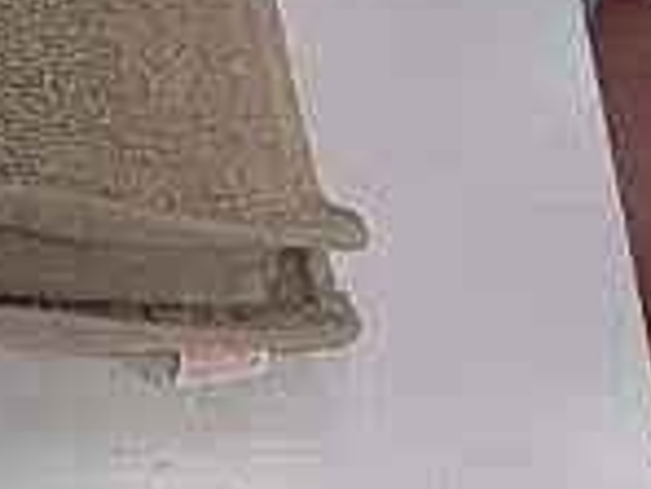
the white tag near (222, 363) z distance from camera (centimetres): 26.3
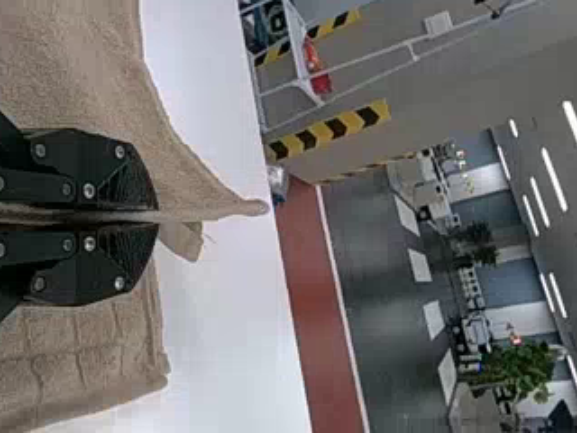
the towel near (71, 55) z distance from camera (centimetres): 28.9
